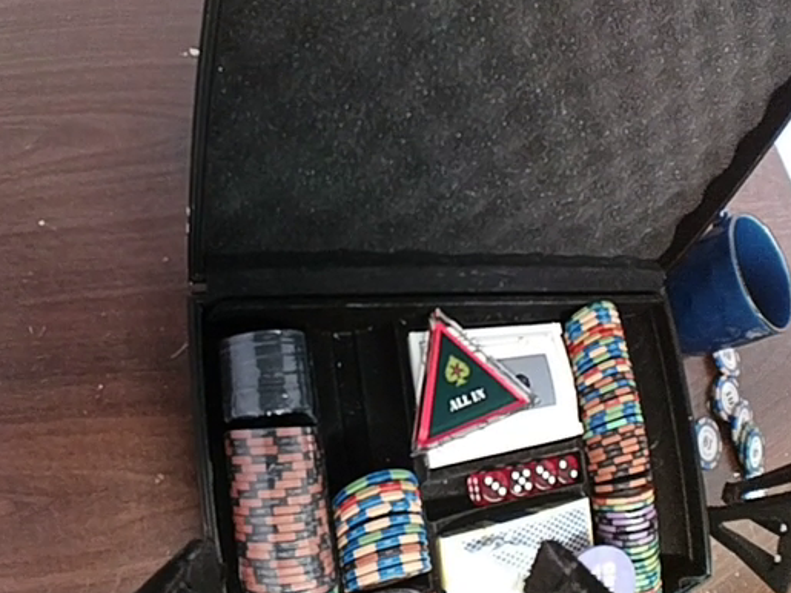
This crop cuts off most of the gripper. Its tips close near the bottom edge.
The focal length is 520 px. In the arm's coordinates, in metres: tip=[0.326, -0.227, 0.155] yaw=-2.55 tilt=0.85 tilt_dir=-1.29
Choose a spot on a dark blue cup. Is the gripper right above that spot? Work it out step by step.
Dark blue cup: pixel (730, 288)
Going straight down, the gripper lands at: (286, 532)
Offset right in the picture ≈ 0.263 m
Offset up in the picture ≈ 0.124 m
Picture right, in the arm's axes = (cos(yaw), sin(yaw)) = (cos(-2.55), sin(-2.55)) = (-0.830, -0.558)
Picture up, in the arm's axes = (-sin(yaw), cos(yaw)) = (0.558, -0.830)
Move = offset right · picture right + offset up · picture up = 0.263 · (-0.830, -0.558) + 0.124 · (0.558, -0.830) = (-0.149, -0.250) m
Target = tip + move = (0.326, -0.227) + (-0.149, -0.250) = (0.177, -0.477) m
Length of the move = √((-0.149)² + (-0.250)²) = 0.291 m
Lined up (within 0.02 m)? 0.291 ≥ 0.02, so no
